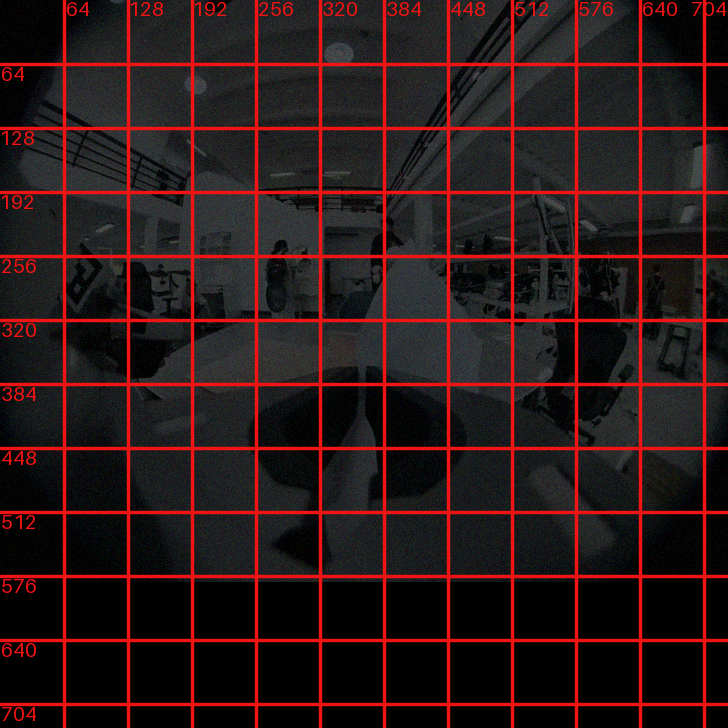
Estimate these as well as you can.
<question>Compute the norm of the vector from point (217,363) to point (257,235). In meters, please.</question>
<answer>It comes to 3.87 m.</answer>
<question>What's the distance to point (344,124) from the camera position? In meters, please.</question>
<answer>4.60 m from the camera.</answer>
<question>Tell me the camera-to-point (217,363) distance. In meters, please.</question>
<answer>It's roughly 0.38 m from the lens.</answer>
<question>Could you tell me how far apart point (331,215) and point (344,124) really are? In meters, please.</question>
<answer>About 3.41 m apart.</answer>
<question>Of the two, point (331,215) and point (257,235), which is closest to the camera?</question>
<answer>I'd say point (257,235).</answer>
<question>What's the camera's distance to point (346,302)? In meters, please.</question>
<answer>Estimated at 1.52 m.</answer>
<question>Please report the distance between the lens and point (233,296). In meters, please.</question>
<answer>Approximately 3.26 m.</answer>
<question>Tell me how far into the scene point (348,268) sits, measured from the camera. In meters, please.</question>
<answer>It's about 5.98 m away.</answer>
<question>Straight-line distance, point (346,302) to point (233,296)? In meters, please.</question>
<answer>Around 3.24 m, point to point.</answer>
